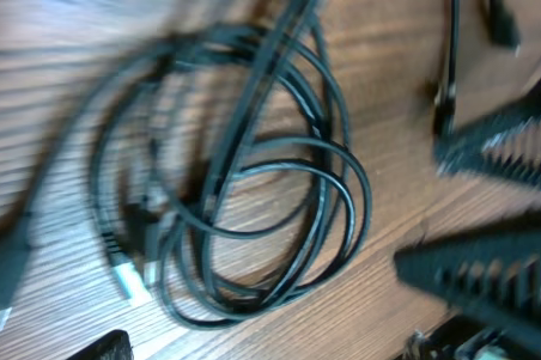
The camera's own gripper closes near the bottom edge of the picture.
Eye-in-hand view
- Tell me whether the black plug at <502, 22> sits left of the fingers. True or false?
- False.
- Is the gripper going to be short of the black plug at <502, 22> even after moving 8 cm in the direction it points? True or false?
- True.
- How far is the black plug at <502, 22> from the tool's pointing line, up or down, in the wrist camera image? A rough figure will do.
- 8 cm up.
